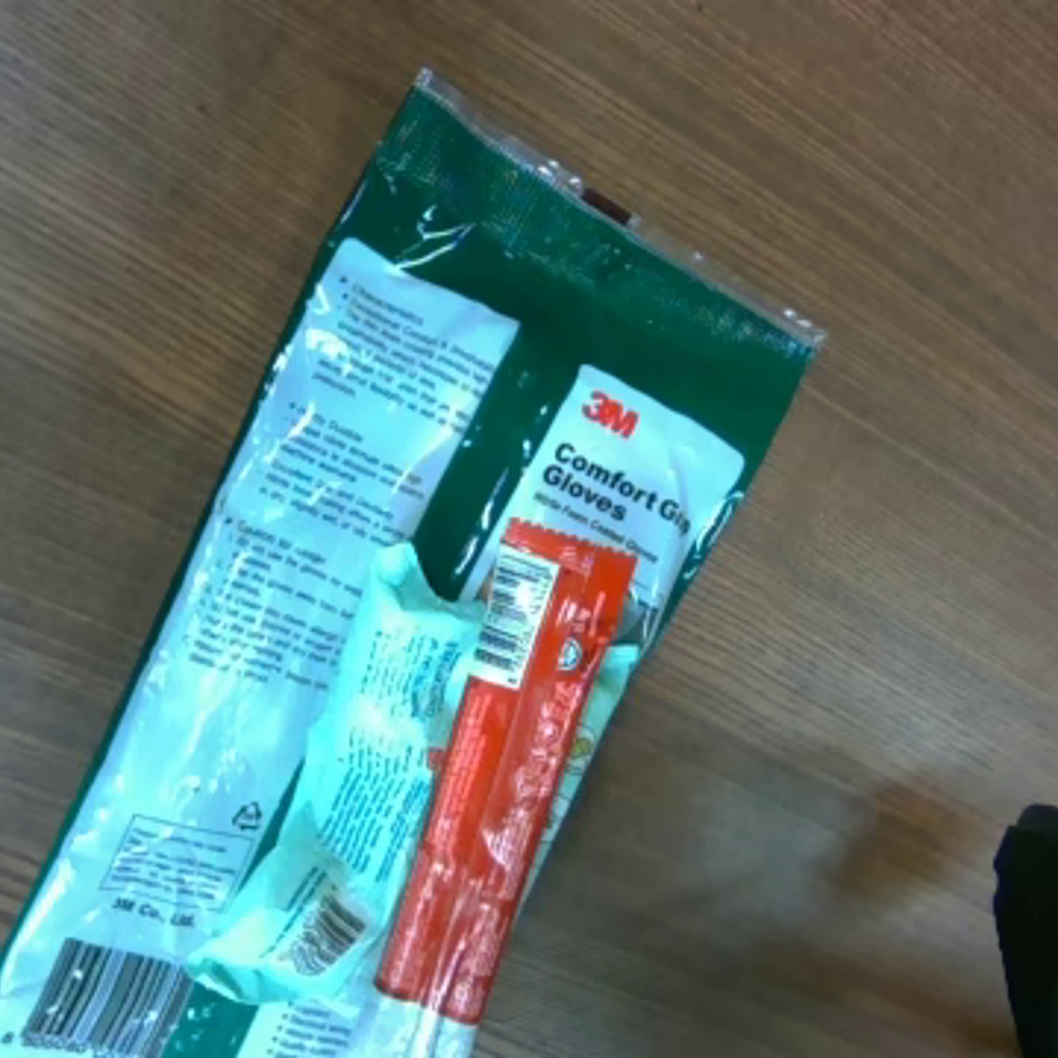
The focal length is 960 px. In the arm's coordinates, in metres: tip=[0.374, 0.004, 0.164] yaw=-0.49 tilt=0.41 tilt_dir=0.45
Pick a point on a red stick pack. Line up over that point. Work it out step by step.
Red stick pack: pixel (562, 577)
Where the gripper would land: (346, 583)
Error right in the image ≈ 0.047 m
Error up in the image ≈ 0.007 m
Image right, in the arm's axes = (cos(yaw), sin(yaw)) = (cos(-0.49), sin(-0.49)) = (0.882, -0.471)
Image up, in the arm's axes = (-sin(yaw), cos(yaw)) = (0.471, 0.882)
Move = error right × image right + error up × image up = 0.047 × (0.882, -0.471) + 0.007 × (0.471, 0.882) = (0.045, -0.016) m
Target = tip + move = (0.374, 0.004) + (0.045, -0.016) = (0.419, -0.012) m
Length of the move = √(0.045² + (-0.016)²) = 0.048 m
Lined up before the move (within 0.02 m)? 0.048 ≥ 0.02, so no
